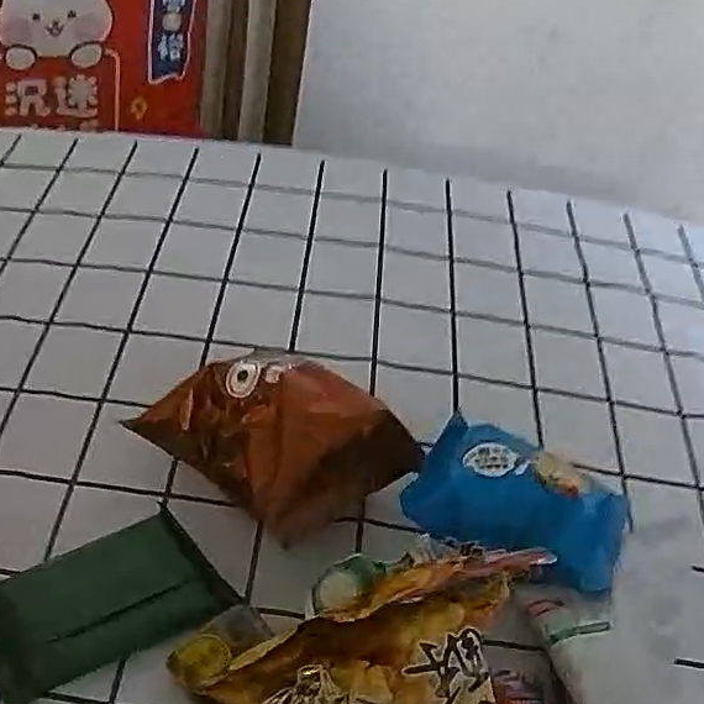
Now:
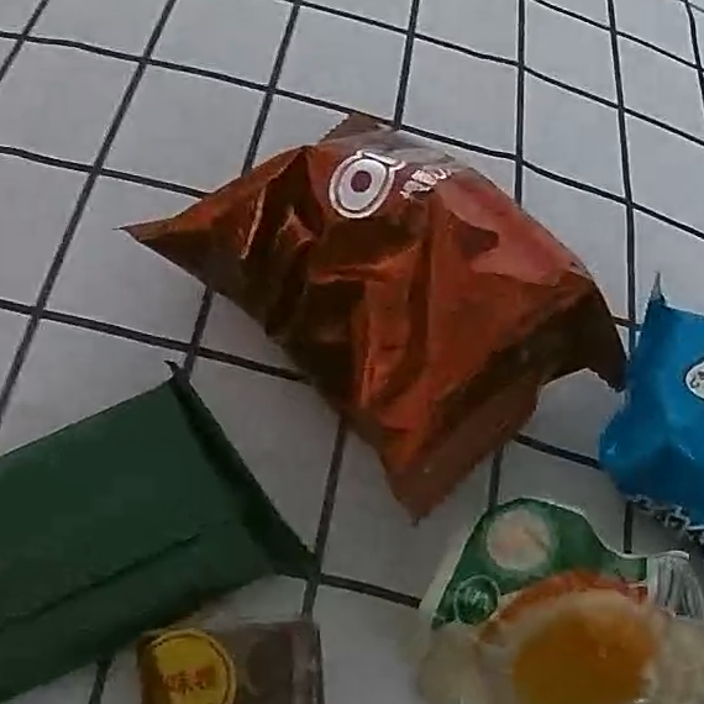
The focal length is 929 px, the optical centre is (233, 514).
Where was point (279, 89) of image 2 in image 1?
[214, 339]
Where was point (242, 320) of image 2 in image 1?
[194, 474]
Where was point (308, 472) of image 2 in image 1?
[240, 554]
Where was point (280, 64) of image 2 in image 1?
[214, 323]
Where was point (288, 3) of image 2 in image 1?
[218, 282]
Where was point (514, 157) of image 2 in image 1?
[370, 359]
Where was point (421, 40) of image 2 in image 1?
[308, 293]
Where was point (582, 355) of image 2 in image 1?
[397, 461]
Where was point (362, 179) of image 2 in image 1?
[243, 375]
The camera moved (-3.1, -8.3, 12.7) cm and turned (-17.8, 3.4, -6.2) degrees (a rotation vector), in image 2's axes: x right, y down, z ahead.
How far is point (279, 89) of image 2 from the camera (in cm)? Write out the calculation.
Same point in image 1: (214, 339)
Lens distortion: too large to triangulate
Estimated depth ~ 25.2 cm
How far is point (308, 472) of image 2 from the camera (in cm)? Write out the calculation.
Same point in image 1: (240, 554)
Lens distortion: small
Corrected for the turn = (240, 554) rotated by (17.8, -3.4, 6.2) degrees = (195, 257)
Disparity in y = 257 - 472 = -215 px
Pixels from centre = 257 - 514 = -257 px
Depth = (focal length * move down - pixels from centre * move ahead) / disparity = (929 * (-8.3) - (-257) * 12.7) / (-215) = (-7710.7 - (-3263.9)) / (-215) = -4446.8 / (-215) = 20.7 cm
